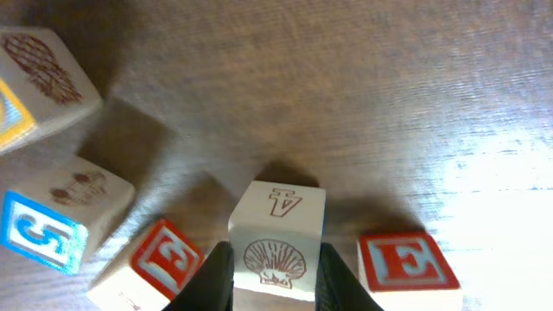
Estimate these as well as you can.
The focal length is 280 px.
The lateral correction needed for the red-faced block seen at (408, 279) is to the right.
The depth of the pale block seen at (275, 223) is 90 mm.
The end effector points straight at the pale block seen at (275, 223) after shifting 1 mm right and 14 mm up.
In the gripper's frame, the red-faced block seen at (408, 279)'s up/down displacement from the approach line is 10 mm down.
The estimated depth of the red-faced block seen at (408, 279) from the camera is 98 mm.
